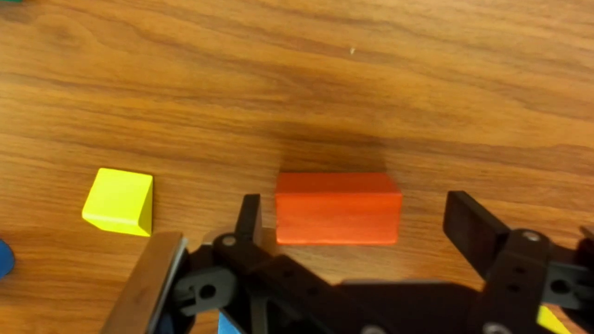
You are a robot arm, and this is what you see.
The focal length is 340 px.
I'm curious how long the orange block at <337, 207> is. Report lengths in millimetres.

Approx. 58 mm

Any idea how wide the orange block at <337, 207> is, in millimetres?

Approx. 37 mm

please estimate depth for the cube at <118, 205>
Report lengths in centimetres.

Approx. 18 cm

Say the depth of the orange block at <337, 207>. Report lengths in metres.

Approx. 0.16 m

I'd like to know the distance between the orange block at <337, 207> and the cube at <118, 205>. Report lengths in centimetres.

Approx. 11 cm

